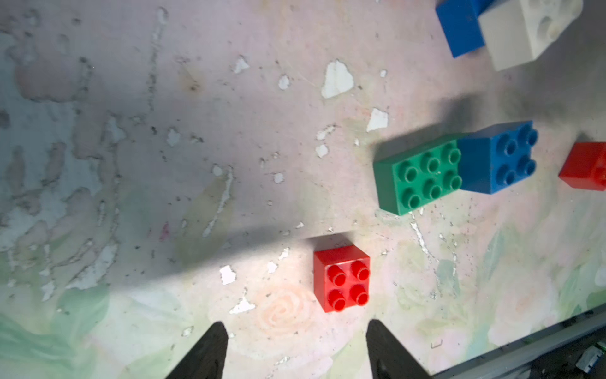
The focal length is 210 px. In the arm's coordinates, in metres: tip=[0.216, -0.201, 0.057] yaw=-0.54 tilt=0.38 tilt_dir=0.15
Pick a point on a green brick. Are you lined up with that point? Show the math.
Green brick: at (417, 177)
Going straight down, the gripper lands at: (275, 271)
Gap right in the image ~ 0.085 m
Gap up in the image ~ 0.055 m
Image right, in the arm's axes = (cos(yaw), sin(yaw)) = (cos(-0.54), sin(-0.54)) = (0.858, -0.514)
Image up, in the arm's axes = (-sin(yaw), cos(yaw)) = (0.514, 0.858)
Move = gap right * image right + gap up * image up = 0.085 * (0.858, -0.514) + 0.055 * (0.514, 0.858) = (0.101, 0.003) m
Goal = tip + move = (0.216, -0.201) + (0.101, 0.003) = (0.317, -0.198) m
Distance to move = sqrt(0.101**2 + 0.003**2) = 0.101 m
Lined up (within 0.02 m)? 0.101 >= 0.02, so no
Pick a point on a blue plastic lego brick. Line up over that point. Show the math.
Blue plastic lego brick: at (495, 163)
Going straight down, the gripper lands at: (275, 271)
Gap right in the image ~ 0.119 m
Gap up in the image ~ 0.063 m
Image right, in the arm's axes = (cos(yaw), sin(yaw)) = (cos(-0.54), sin(-0.54)) = (0.858, -0.514)
Image up, in the arm's axes = (-sin(yaw), cos(yaw)) = (0.514, 0.858)
Move = gap right * image right + gap up * image up = 0.119 * (0.858, -0.514) + 0.063 * (0.514, 0.858) = (0.134, -0.007) m
Goal = tip + move = (0.216, -0.201) + (0.134, -0.007) = (0.350, -0.208) m
Distance to move = sqrt(0.134**2 + (-0.007)**2) = 0.134 m
Lined up to begin with (within 0.02 m)? 0.134 >= 0.02, so no
